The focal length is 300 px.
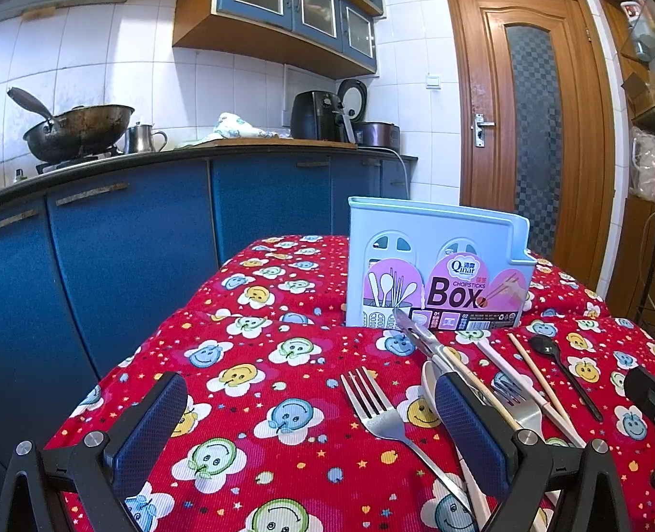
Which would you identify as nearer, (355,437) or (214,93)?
(355,437)

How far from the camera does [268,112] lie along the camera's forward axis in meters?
1.32

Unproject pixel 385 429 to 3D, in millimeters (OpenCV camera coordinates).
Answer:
(35, 95, 153)

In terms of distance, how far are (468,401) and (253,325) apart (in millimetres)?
214

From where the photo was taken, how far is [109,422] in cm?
13.2

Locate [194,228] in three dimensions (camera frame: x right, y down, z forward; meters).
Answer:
(-0.303, -0.090, 0.631)

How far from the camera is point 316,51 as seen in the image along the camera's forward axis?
1150 millimetres

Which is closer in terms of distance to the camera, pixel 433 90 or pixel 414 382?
pixel 414 382

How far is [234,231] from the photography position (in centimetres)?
72.5

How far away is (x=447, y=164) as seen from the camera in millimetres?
1455

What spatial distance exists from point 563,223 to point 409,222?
1462mm

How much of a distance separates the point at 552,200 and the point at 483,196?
38.4 centimetres

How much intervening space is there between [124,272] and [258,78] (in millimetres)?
1181

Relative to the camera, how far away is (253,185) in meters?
0.74

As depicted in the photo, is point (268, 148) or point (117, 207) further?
point (268, 148)

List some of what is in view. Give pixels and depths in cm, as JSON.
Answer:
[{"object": "steel fork", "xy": [383, 416], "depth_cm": 16.3}]

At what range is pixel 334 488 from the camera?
0.12 metres

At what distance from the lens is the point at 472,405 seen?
7.9cm
